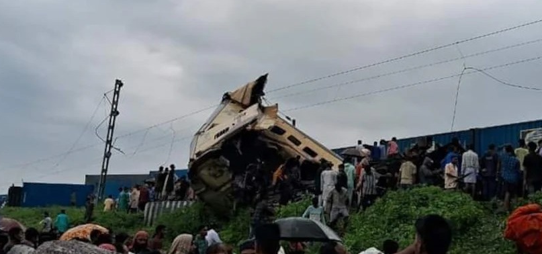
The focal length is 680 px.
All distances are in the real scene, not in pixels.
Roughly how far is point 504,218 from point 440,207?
136 cm

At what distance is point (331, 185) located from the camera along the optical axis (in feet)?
53.1

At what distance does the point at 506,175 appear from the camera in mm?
14193

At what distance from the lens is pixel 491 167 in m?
15.2

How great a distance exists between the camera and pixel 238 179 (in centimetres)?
2103

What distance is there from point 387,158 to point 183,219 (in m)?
7.01

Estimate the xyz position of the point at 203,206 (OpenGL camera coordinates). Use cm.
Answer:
(-217, -255, -2197)

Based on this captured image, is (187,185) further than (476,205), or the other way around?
(187,185)

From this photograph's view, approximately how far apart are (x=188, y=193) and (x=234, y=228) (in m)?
6.58

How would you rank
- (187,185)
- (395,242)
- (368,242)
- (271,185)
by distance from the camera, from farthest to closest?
(187,185)
(271,185)
(368,242)
(395,242)

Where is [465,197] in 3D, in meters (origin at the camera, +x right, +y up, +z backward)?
(4.29, -1.55, -14.76)

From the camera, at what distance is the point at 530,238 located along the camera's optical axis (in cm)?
317

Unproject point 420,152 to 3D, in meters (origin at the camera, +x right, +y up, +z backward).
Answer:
(4.01, -0.70, -18.12)

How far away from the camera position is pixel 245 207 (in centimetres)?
2048

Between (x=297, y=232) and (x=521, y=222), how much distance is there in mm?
4561

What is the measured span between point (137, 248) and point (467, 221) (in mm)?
8069

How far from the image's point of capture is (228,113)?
78.6 ft

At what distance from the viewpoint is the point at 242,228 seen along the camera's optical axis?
19133 mm

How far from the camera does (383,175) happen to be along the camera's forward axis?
1838 cm

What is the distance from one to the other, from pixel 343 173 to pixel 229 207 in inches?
220

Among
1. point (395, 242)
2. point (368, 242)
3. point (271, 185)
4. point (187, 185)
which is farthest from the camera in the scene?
point (187, 185)

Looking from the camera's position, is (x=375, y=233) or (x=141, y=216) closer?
(x=375, y=233)

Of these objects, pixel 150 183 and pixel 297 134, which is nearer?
pixel 297 134
